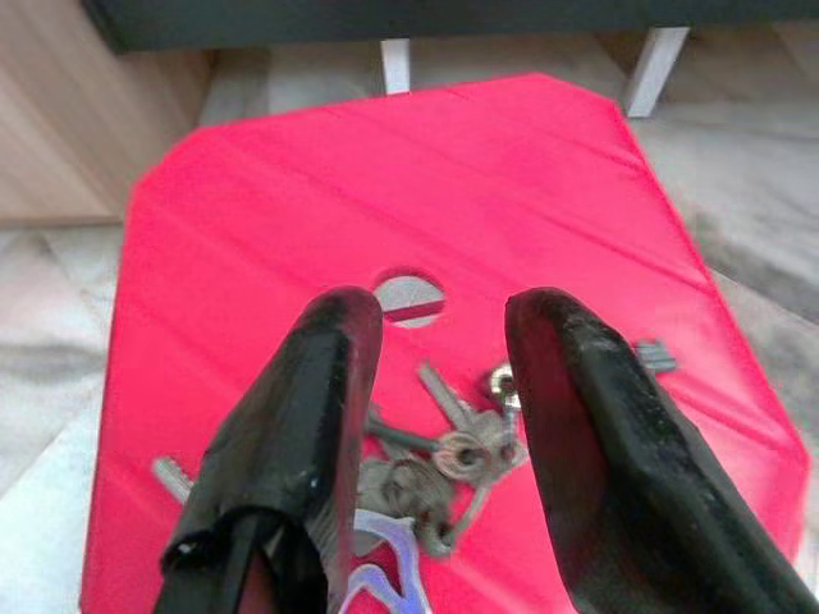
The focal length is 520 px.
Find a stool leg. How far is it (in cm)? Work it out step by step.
Location: (663, 44)
Edge pixels: (638, 63), (667, 76)
Size in the image = √((667 - 638)² + (76 - 63)²) = 32 px
Physical size ≈ 5.0 cm
Distance = focal length × physical size / size in the image = 520 × 5.0 / 32 = 81.2 cm
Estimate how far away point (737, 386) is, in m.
0.197
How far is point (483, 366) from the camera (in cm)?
20.8
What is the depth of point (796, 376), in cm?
65.3
